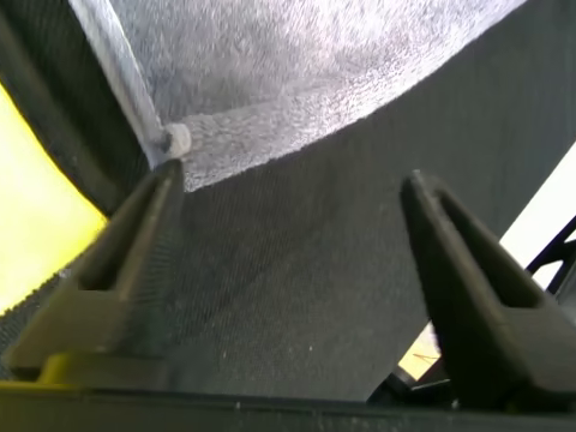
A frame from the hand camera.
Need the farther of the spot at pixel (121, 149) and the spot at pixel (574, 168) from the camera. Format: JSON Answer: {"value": "spot at pixel (574, 168)"}
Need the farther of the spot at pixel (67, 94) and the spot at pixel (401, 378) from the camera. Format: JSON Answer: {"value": "spot at pixel (401, 378)"}
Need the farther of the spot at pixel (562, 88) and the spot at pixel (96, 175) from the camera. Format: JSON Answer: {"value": "spot at pixel (562, 88)"}
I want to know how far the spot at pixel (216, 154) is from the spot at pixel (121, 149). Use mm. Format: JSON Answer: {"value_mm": 35}
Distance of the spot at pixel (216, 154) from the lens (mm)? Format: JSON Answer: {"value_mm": 145}
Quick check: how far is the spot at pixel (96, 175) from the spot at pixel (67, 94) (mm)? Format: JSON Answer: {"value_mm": 26}
